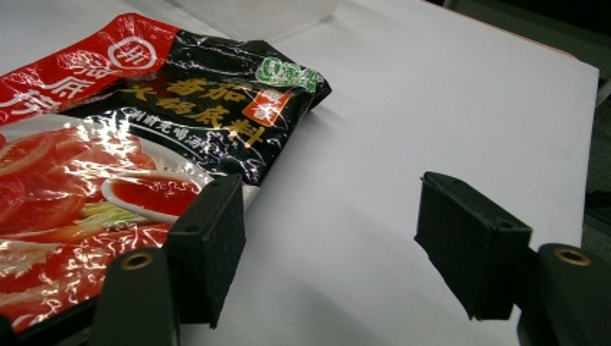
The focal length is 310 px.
Prompt: Seen from the camera, which is farther off, the spot at 603,108 or the spot at 561,280?
[a] the spot at 603,108
[b] the spot at 561,280
Response: a

Prompt: Estimate how far from the lens the spot at 43,59 is.
[a] 16.4 centimetres
[b] 26.1 centimetres
Response: a

Prompt: the depth at the spot at 425,255?
[a] 7.7 centimetres
[b] 29.8 centimetres
[c] 15.1 centimetres
Response: c

